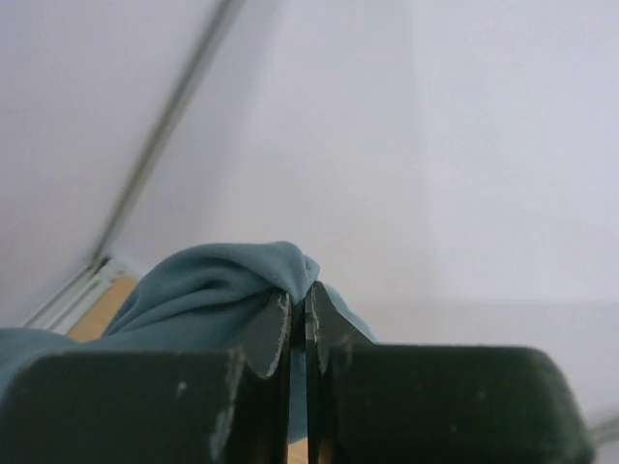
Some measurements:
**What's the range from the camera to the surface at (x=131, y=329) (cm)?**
12.5 cm

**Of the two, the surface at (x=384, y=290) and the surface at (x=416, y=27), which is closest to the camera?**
the surface at (x=416, y=27)

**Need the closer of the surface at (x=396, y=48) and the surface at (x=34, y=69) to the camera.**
the surface at (x=34, y=69)

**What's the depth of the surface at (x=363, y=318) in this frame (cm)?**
86.2 cm

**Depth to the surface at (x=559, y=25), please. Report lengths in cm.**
52.7 cm

